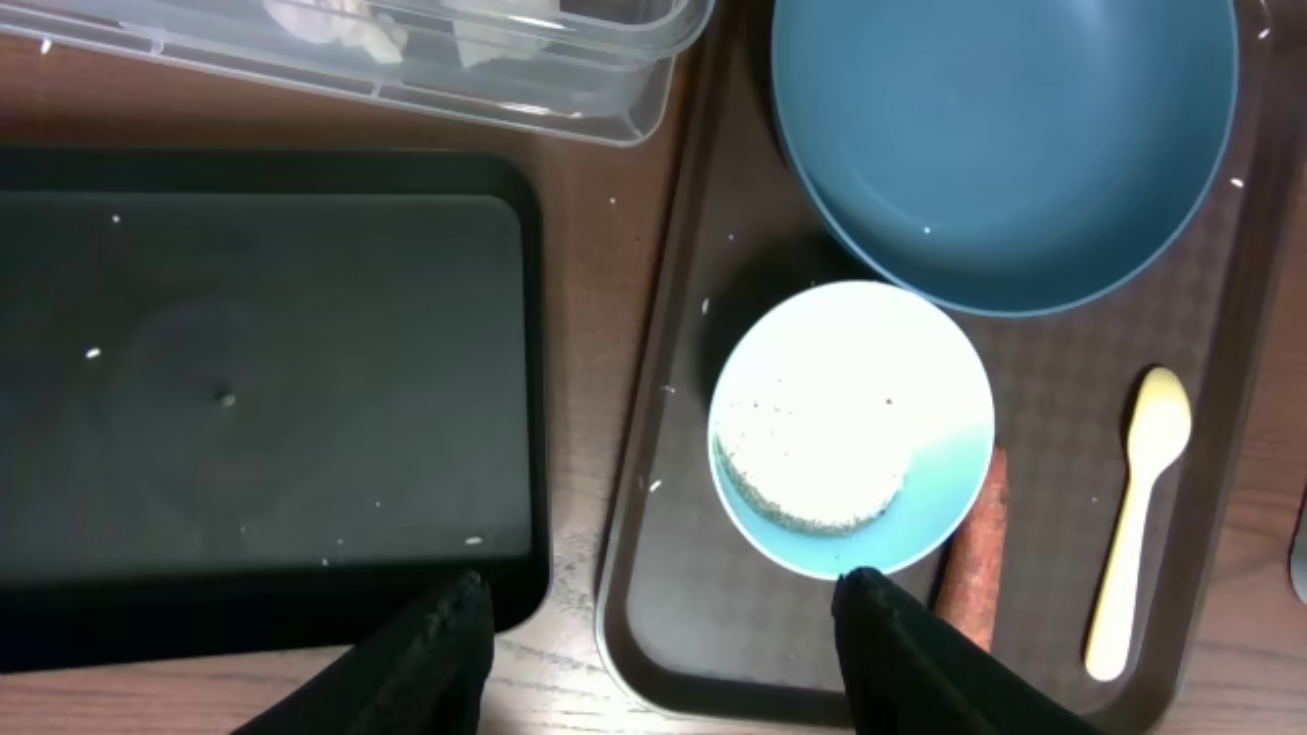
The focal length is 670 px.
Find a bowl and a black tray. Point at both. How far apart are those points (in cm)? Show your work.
Bowl: pixel (860, 339), depth ≈ 29.3 cm
Black tray: pixel (274, 307), depth ≈ 27.4 cm
Gap in the image plane ≈ 24.9 cm
Depth gap = 29.3 - 27.4 = 1.9 cm
Distance = sqrt(gap in the image plane^2 + depth gap^2) = sqrt(24.9^2 + 1.9^2) = 25.0 cm
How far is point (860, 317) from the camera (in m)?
0.28
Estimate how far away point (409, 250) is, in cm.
27.9
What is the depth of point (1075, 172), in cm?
30.3
